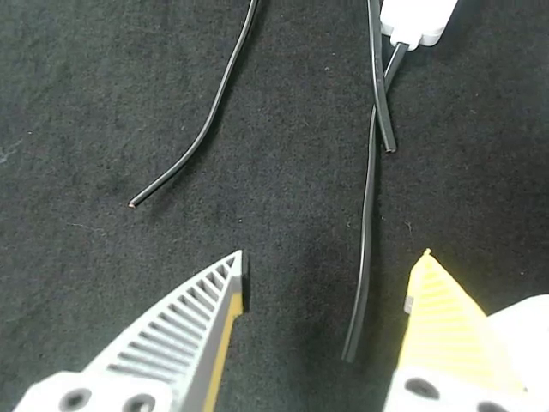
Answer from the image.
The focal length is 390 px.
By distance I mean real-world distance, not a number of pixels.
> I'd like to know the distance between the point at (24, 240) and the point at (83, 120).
They're about 0.061 meters apart.
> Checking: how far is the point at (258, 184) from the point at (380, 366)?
Around 0.086 meters, point to point.
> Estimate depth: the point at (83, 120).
It's about 0.189 meters away.
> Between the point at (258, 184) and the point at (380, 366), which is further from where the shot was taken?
That's the point at (258, 184).
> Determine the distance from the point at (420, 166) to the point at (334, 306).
Around 0.068 meters.
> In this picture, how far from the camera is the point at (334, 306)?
Depth: 0.153 meters.
